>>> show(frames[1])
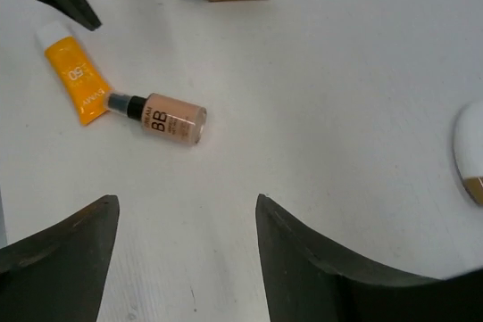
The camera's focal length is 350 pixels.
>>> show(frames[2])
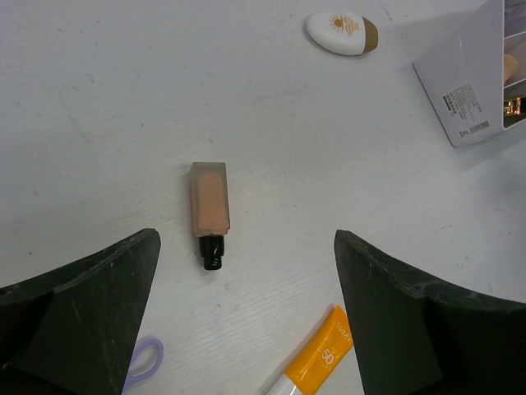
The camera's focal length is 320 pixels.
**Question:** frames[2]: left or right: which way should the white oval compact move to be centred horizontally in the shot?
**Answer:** Left

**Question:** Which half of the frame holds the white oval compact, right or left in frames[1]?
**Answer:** Right

